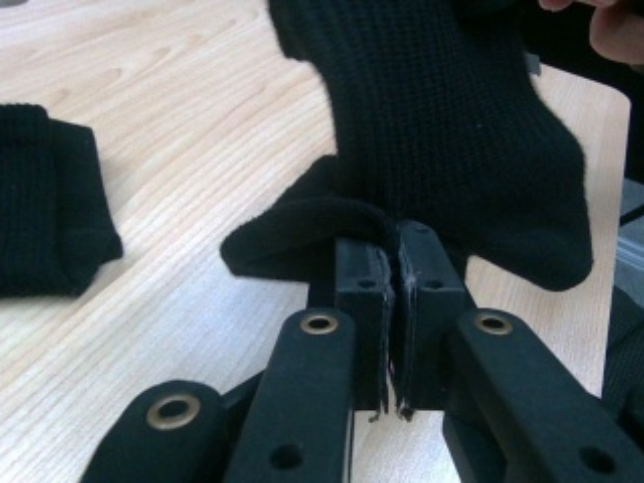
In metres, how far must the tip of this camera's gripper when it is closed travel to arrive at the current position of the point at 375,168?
0.03

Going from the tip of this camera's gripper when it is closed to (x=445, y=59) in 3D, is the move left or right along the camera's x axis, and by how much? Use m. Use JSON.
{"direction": "right", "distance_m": 0.022}

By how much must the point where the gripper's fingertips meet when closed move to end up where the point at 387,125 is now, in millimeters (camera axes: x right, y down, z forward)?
(4, -39, 11)

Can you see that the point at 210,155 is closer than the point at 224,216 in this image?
No

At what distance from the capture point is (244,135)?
0.914 ft

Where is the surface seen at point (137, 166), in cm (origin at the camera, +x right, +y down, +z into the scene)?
(-10.3, -4.2, 24.7)

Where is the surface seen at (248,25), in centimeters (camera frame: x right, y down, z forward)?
(-6.7, -19.8, 39.9)

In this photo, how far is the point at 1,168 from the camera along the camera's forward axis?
18.6 centimetres

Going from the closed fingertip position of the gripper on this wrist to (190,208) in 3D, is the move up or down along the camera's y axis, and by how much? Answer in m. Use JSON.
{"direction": "up", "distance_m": 0.024}

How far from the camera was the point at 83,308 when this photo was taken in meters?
0.18

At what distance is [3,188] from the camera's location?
0.599 feet

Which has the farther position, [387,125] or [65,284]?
[65,284]

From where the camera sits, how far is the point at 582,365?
188mm

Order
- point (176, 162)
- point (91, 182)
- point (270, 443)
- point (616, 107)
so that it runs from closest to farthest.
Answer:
point (270, 443) → point (91, 182) → point (176, 162) → point (616, 107)

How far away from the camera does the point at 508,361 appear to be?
0.200ft

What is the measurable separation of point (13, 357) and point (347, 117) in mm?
151

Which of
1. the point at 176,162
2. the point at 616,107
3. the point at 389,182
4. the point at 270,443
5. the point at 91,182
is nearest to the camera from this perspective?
the point at 270,443

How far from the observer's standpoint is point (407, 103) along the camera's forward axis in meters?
0.12

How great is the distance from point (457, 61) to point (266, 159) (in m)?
0.15

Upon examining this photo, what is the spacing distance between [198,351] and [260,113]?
179 mm

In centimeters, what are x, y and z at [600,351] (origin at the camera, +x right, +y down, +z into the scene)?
(12.8, 5.0, 19.4)

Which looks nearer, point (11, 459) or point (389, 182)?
point (389, 182)

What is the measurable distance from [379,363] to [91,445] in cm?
12.1

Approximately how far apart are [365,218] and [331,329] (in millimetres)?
33

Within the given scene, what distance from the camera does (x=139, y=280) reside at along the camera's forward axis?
19.5 centimetres

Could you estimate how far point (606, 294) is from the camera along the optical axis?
219 millimetres

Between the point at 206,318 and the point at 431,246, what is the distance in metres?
0.12
